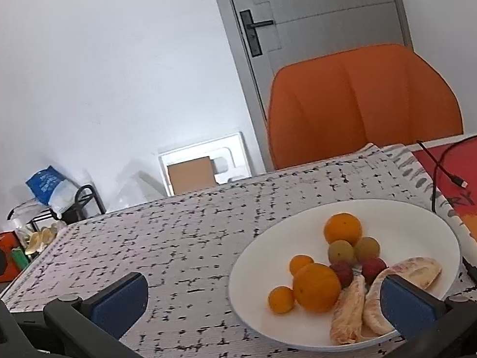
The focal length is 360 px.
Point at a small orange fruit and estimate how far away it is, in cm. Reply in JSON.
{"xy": [344, 227], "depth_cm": 35.8}
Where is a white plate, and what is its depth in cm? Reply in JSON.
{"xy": [407, 231], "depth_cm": 33.8}
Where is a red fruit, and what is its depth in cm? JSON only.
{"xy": [374, 266], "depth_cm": 30.3}
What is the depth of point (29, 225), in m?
1.923
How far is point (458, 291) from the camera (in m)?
0.270
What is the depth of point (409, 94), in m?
0.821
